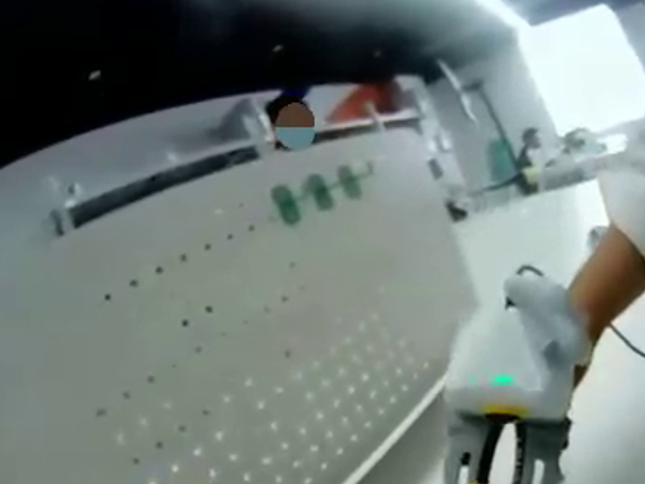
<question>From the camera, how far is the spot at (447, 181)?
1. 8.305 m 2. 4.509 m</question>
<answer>2. 4.509 m</answer>
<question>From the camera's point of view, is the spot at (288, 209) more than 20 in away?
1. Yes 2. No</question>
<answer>2. No</answer>
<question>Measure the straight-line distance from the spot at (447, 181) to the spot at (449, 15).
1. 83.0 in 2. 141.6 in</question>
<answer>1. 83.0 in</answer>
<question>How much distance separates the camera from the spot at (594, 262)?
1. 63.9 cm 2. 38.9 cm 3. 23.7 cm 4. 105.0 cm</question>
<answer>3. 23.7 cm</answer>
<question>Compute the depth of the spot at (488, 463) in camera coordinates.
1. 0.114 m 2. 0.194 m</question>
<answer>2. 0.194 m</answer>
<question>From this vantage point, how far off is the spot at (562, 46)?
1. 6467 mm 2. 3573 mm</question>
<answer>2. 3573 mm</answer>
